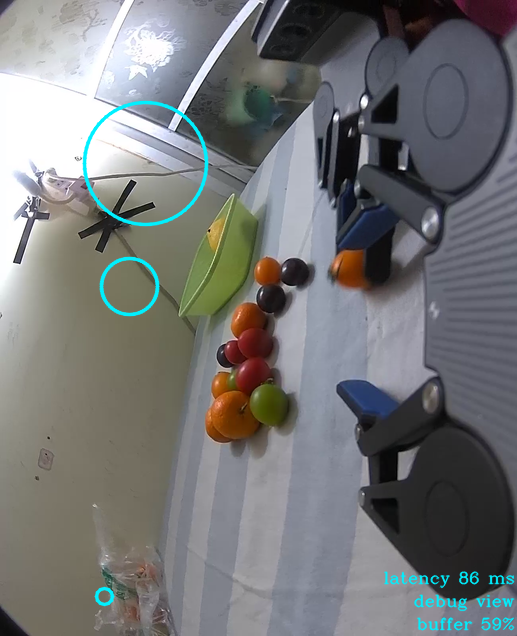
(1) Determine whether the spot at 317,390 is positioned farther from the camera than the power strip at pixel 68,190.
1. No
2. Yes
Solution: 1.
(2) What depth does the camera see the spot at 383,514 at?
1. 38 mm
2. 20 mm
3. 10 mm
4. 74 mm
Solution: 4.
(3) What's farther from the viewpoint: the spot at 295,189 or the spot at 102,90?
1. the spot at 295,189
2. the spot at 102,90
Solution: 2.
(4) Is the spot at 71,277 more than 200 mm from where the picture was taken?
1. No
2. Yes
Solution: 2.
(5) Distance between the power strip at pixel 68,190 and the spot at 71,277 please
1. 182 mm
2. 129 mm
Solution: 1.
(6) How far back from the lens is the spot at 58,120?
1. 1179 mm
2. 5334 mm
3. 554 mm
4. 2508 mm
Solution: 3.
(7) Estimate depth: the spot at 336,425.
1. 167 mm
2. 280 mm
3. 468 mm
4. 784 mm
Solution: 1.
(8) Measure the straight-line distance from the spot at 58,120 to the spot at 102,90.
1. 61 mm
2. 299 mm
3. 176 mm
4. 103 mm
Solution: 3.
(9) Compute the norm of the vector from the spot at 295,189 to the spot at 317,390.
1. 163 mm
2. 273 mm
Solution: 2.
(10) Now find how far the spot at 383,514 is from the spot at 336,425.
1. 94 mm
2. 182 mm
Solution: 1.
